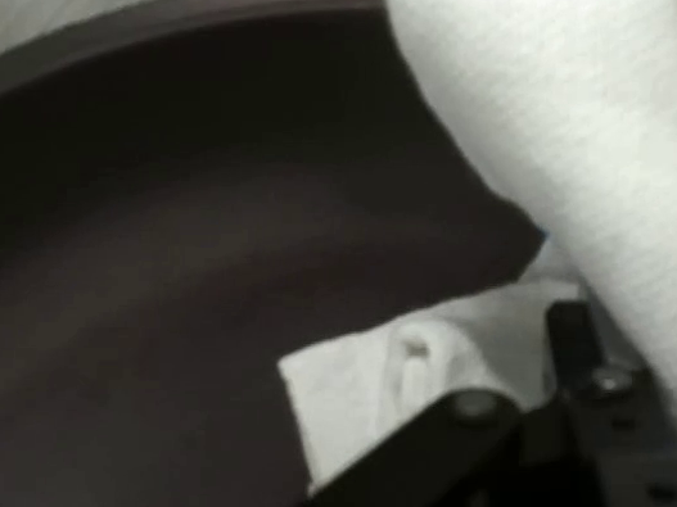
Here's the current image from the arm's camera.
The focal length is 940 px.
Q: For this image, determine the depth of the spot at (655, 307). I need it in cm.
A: 12.7 cm
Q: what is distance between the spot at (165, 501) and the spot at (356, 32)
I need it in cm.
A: 10.7 cm
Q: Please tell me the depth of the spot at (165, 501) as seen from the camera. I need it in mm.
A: 204 mm
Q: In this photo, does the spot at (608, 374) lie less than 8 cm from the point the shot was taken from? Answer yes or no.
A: no
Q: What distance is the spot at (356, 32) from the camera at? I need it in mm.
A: 156 mm
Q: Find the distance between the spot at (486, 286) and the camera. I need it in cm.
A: 18.5 cm
